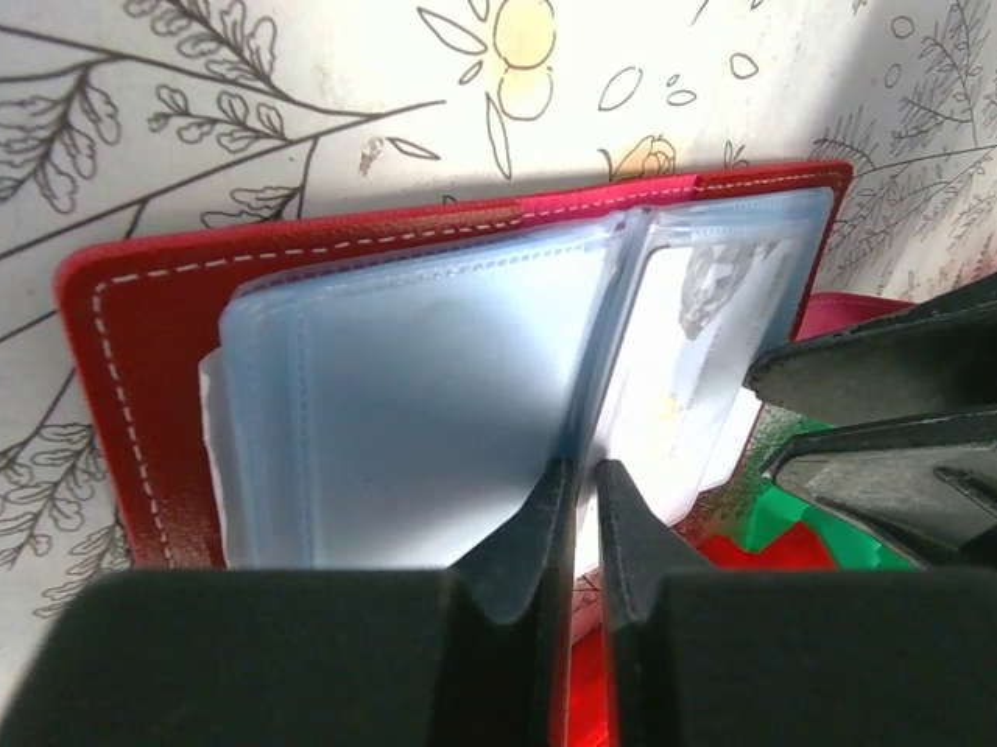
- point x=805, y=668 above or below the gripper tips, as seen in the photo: below
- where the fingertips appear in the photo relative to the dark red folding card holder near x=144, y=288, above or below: below
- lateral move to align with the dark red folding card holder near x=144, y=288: left by 0.05 metres
